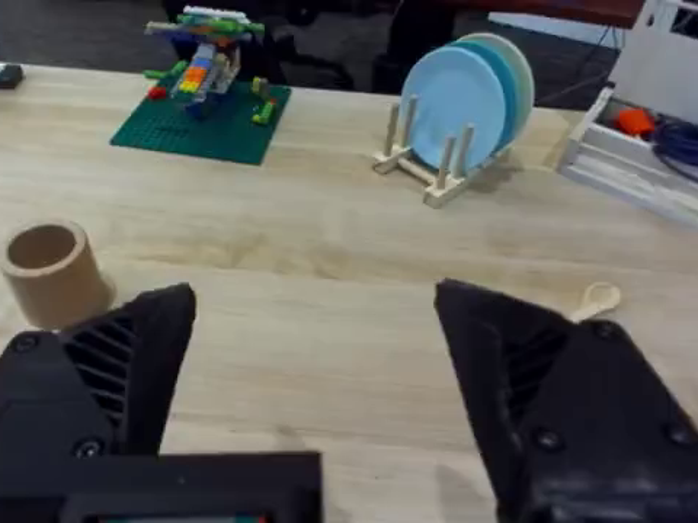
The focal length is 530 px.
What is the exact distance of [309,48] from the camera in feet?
8.510

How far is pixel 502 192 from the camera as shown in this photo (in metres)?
0.536

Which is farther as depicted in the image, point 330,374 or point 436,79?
point 436,79

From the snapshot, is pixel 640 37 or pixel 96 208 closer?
pixel 96 208

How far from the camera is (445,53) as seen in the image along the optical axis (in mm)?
483

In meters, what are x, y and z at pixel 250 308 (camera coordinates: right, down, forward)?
(-0.076, 0.036, 0.404)

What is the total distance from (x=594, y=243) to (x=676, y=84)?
0.207 meters

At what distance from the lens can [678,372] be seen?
405 mm

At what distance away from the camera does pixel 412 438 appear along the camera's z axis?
346 mm

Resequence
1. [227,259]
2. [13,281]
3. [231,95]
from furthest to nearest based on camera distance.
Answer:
[231,95], [227,259], [13,281]

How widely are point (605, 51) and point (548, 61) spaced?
35.6cm

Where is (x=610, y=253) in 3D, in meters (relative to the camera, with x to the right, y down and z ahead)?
(0.230, -0.007, 0.488)

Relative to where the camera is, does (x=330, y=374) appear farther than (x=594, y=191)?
No

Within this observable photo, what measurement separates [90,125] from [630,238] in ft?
1.808

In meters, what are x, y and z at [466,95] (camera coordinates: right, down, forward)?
(0.105, -0.151, 0.488)

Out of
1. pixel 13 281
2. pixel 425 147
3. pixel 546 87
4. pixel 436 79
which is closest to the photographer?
pixel 13 281

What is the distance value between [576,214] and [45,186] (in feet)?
1.649

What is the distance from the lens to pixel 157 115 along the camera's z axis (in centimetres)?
57.4

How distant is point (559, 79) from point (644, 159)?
2143mm

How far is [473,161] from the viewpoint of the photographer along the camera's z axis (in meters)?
0.509

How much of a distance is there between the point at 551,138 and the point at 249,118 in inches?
13.40

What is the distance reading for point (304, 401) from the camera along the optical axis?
356mm

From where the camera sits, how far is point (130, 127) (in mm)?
555
